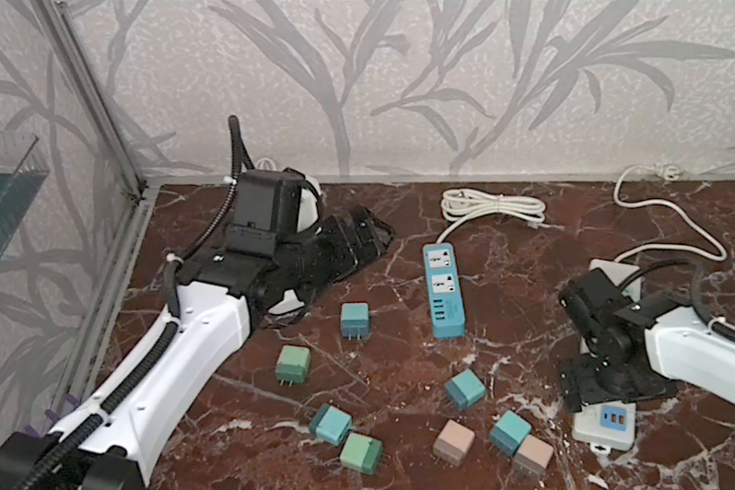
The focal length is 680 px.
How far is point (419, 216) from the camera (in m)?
1.20
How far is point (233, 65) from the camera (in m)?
1.10
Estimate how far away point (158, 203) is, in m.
1.23
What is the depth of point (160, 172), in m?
1.28
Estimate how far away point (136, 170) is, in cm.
125.9
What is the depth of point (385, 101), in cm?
116.5
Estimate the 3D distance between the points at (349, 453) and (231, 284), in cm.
39.4
